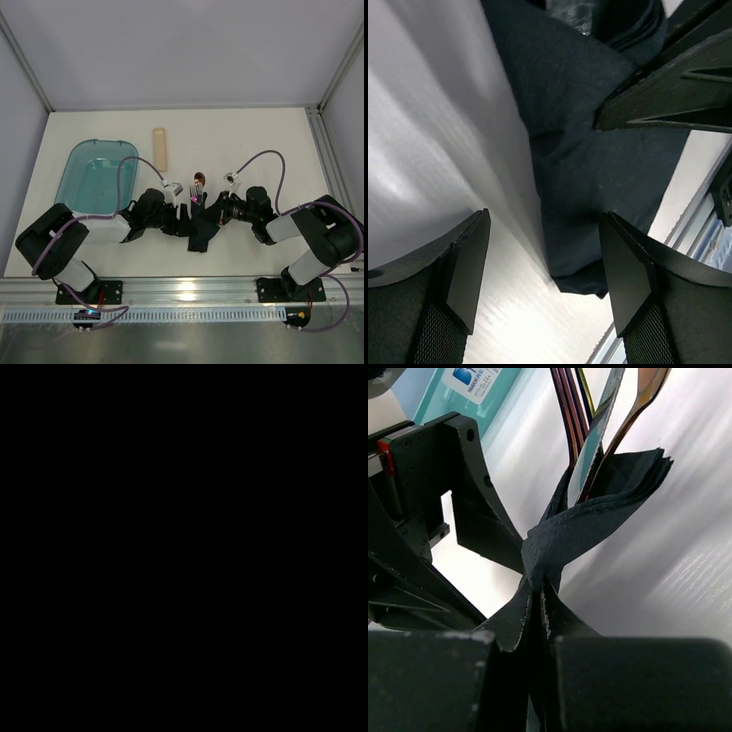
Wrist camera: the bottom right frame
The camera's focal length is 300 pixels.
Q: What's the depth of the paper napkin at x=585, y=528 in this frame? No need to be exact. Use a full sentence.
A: From the lens, the paper napkin at x=585, y=528 is about 13 cm away.
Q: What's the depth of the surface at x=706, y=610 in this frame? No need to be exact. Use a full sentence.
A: From the lens, the surface at x=706, y=610 is about 14 cm away.
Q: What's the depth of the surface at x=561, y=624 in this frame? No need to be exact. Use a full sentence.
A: From the lens, the surface at x=561, y=624 is about 9 cm away.
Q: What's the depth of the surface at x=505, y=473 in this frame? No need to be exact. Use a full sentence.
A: From the lens, the surface at x=505, y=473 is about 30 cm away.
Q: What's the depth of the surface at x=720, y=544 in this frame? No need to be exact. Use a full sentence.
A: From the lens, the surface at x=720, y=544 is about 14 cm away.
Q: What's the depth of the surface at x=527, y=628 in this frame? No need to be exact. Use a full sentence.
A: From the lens, the surface at x=527, y=628 is about 9 cm away.
